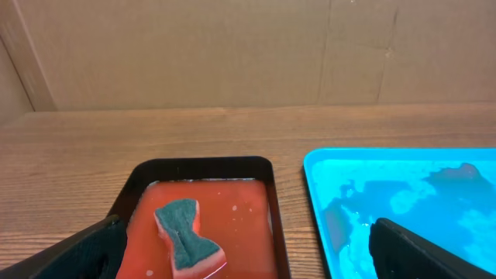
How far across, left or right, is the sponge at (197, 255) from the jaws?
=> 0.048 meters left
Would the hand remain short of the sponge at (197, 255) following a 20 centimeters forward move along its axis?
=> No
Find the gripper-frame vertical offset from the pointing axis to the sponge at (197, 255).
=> 0.130 meters down
